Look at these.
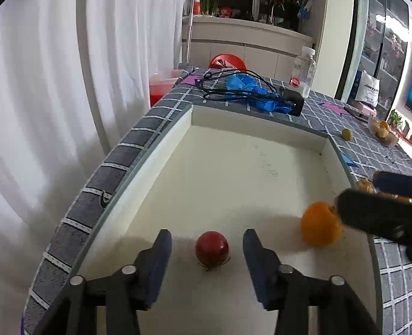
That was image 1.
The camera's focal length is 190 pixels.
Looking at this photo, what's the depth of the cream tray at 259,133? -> roughly 25.0 cm
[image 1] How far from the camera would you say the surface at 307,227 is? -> roughly 12.2 cm
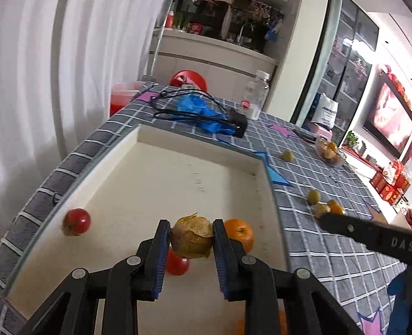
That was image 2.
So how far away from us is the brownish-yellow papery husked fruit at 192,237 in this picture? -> roughly 9.9 cm
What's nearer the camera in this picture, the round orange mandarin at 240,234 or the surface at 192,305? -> the surface at 192,305
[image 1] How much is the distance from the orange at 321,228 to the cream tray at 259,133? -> roughly 16.6 cm
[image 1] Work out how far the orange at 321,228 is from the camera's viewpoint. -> roughly 11.3 cm
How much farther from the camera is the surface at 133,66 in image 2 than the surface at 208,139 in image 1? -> 101.3 cm
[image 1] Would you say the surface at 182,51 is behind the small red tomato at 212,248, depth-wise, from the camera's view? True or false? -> true
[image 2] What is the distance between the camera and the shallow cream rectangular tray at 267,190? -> roughly 23.8 cm
